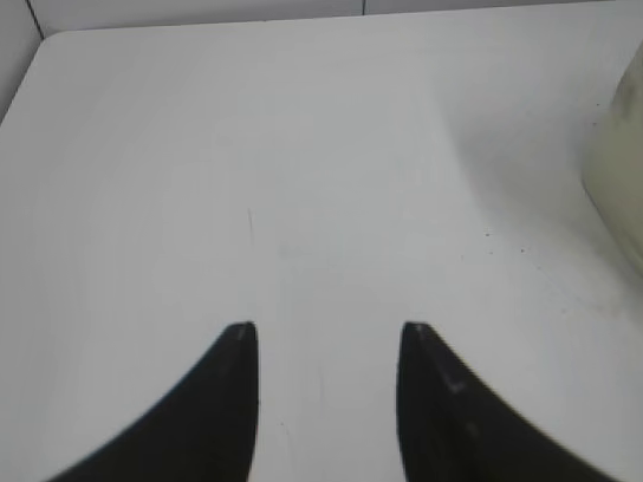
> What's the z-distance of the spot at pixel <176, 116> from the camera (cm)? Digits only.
56.2
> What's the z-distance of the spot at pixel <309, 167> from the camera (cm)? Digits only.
50.9
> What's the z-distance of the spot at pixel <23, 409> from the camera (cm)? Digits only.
37.0
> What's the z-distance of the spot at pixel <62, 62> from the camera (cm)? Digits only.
63.2
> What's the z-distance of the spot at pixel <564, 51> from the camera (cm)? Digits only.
61.7
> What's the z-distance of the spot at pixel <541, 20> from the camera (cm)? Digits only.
65.8
